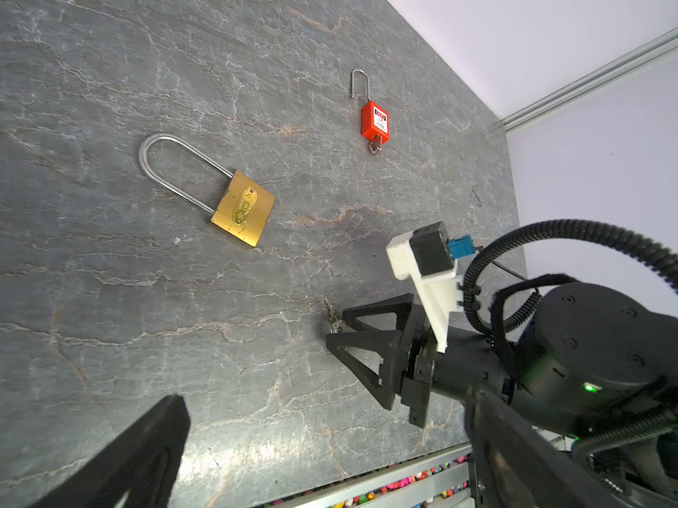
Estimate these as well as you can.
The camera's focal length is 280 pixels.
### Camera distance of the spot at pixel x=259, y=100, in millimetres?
Its depth is about 309 millimetres.

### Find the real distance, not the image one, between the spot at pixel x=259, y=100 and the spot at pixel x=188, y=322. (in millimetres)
approx 230 millimetres

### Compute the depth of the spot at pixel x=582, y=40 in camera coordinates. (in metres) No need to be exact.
0.66 metres, roughly.

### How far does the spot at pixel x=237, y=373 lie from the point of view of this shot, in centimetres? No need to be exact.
I'd estimate 24 centimetres.

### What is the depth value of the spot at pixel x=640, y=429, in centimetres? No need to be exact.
I'd say 17 centimetres.

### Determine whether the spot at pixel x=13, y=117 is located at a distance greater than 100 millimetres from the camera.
Yep

